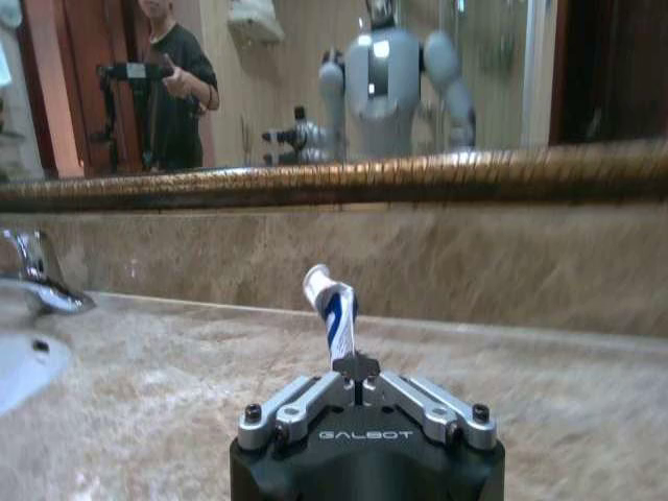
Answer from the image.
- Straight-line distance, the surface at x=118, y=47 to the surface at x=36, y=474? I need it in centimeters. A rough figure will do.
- Approx. 223 cm
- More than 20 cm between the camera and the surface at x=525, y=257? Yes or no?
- Yes
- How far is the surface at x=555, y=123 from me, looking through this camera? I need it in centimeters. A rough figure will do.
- Approx. 127 cm
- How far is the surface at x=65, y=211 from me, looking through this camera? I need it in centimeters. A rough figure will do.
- Approx. 69 cm
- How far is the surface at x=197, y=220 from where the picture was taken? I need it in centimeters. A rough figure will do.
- Approx. 59 cm
